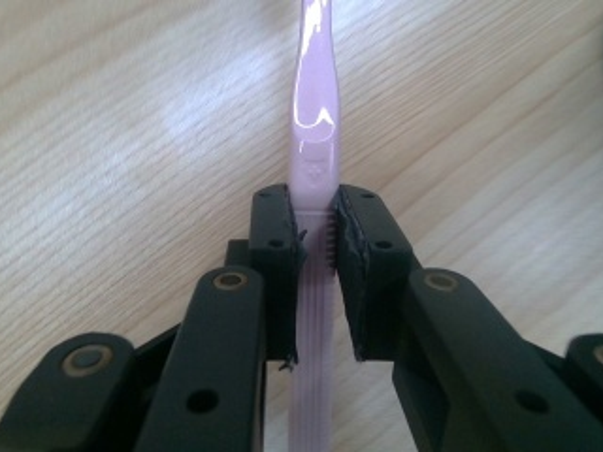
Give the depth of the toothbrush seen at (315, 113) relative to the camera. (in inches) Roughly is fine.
Estimated at 4 inches.
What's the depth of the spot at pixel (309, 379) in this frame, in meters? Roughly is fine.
I'd estimate 0.12 meters.
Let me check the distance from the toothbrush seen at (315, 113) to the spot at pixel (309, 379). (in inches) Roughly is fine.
I get 3 inches.
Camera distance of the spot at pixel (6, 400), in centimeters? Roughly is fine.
Roughly 13 centimeters from the viewpoint.
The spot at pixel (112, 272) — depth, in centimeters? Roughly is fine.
Maybe 13 centimeters.
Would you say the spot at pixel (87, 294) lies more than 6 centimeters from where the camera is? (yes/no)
yes
